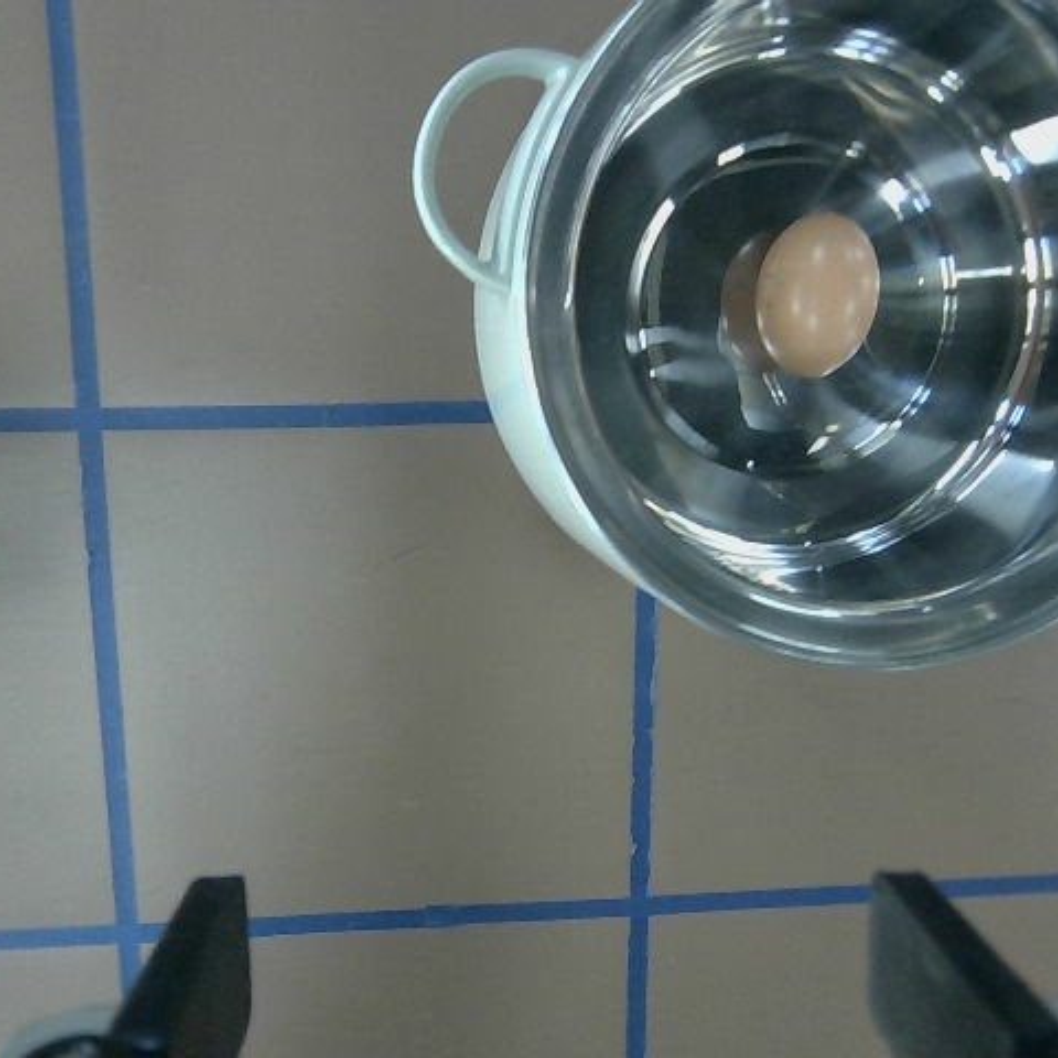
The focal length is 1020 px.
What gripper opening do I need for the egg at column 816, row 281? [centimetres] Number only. 4.3
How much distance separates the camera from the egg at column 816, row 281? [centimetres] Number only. 36.9
